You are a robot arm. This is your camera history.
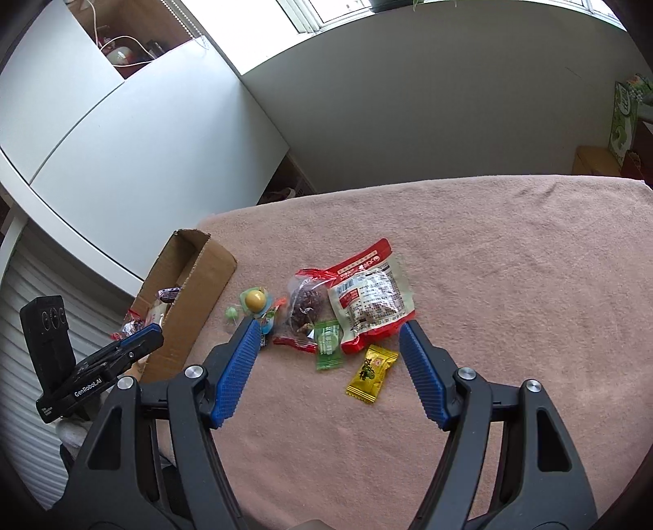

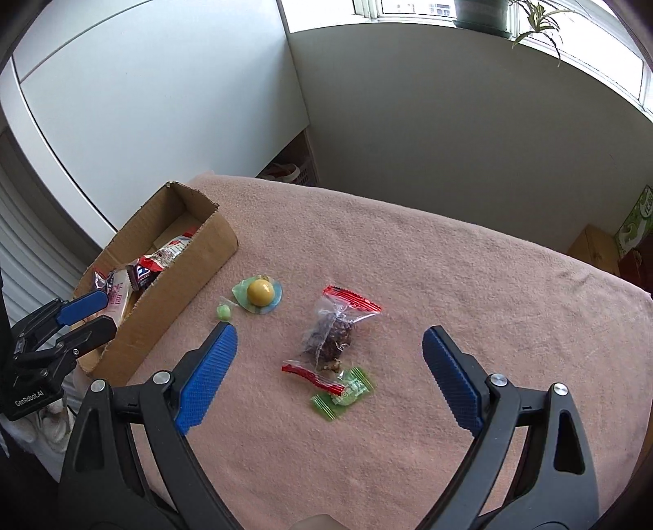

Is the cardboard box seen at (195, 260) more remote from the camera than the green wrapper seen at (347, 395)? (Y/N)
Y
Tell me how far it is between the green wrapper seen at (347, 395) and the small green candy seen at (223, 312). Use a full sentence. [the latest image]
Between the green wrapper seen at (347, 395) and the small green candy seen at (223, 312), the distance is 14.2 cm.
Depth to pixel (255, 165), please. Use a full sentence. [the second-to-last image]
Pixel (255, 165) lies at roughly 69.7 cm from the camera.
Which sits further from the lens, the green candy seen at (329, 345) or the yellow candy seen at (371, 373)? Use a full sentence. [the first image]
Depth comparison of the yellow candy seen at (371, 373) and the green candy seen at (329, 345): the farther is the green candy.
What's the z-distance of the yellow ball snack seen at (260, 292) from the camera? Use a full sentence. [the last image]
The camera's distance to the yellow ball snack seen at (260, 292) comes out to 23.3 cm.
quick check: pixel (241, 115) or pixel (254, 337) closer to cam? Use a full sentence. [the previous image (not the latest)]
Looking at pixel (241, 115) and pixel (254, 337), what sits nearer the lens is pixel (254, 337).
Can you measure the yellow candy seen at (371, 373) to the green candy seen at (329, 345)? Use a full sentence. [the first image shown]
The yellow candy seen at (371, 373) and the green candy seen at (329, 345) sit about 5.1 cm from each other.
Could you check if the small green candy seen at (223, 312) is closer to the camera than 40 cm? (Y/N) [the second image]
Y
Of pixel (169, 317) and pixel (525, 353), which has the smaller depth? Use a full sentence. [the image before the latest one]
Of the two, pixel (169, 317) and pixel (525, 353), the one nearest the camera is pixel (525, 353).
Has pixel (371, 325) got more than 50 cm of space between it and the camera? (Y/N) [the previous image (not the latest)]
N
